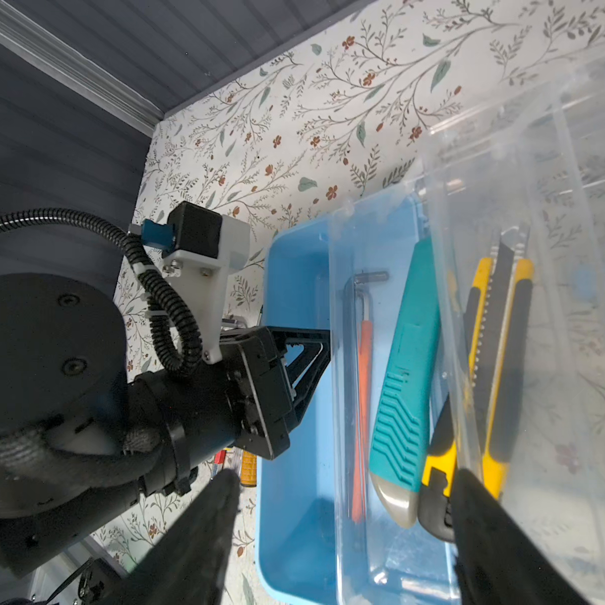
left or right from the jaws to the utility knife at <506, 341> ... right
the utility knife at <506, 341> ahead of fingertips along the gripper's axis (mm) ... 86
